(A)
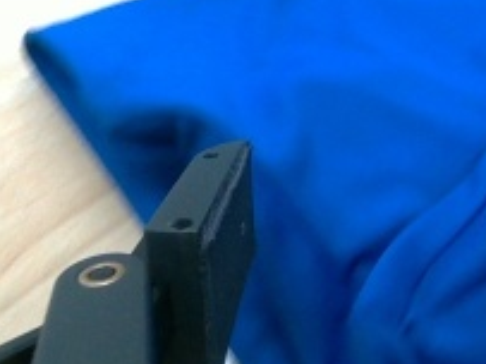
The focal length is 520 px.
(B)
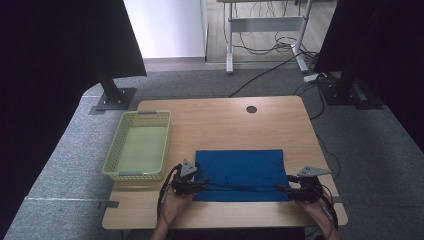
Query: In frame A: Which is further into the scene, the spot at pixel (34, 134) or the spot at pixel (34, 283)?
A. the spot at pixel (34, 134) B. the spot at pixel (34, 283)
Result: A.
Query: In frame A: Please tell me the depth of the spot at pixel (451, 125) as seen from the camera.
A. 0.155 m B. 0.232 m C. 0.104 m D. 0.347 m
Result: A.
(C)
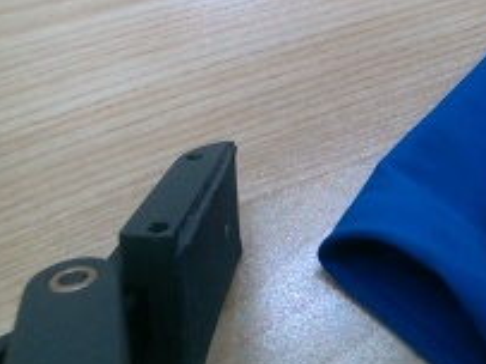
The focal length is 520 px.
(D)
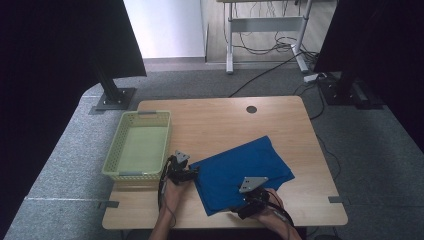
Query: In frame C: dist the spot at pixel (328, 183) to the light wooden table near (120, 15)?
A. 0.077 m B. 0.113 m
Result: A.
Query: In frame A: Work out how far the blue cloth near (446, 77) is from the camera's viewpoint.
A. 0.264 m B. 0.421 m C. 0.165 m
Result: C.
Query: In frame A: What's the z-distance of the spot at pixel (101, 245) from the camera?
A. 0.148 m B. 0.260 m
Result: A.
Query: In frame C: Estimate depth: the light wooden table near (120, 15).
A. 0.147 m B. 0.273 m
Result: A.
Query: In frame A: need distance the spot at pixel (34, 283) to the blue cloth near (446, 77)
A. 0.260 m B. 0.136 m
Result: B.
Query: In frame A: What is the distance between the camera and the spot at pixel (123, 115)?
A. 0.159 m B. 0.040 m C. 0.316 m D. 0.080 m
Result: A.
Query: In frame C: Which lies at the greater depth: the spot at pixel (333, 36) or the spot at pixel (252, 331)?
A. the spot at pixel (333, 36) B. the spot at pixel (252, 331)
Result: A.
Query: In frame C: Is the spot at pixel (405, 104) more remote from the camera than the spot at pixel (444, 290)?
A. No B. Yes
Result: B.
